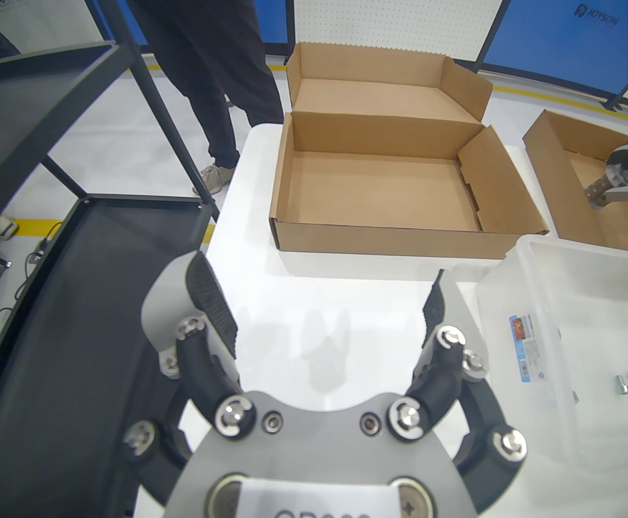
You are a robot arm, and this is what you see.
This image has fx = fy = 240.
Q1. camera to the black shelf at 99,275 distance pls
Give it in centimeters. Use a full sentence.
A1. The estimated depth of the black shelf at 99,275 from the camera is 51 centimeters.

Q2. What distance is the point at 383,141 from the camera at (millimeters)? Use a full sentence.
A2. The distance from the camera to the point at 383,141 is 377 millimeters.

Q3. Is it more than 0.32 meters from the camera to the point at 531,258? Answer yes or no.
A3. No.

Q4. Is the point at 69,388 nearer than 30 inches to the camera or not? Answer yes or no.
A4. Yes.

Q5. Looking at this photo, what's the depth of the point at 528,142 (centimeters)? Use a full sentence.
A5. The camera sees the point at 528,142 at a depth of 42 centimeters.

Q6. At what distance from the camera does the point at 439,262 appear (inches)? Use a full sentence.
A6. Relative to the camera, the point at 439,262 sits at a depth of 12 inches.

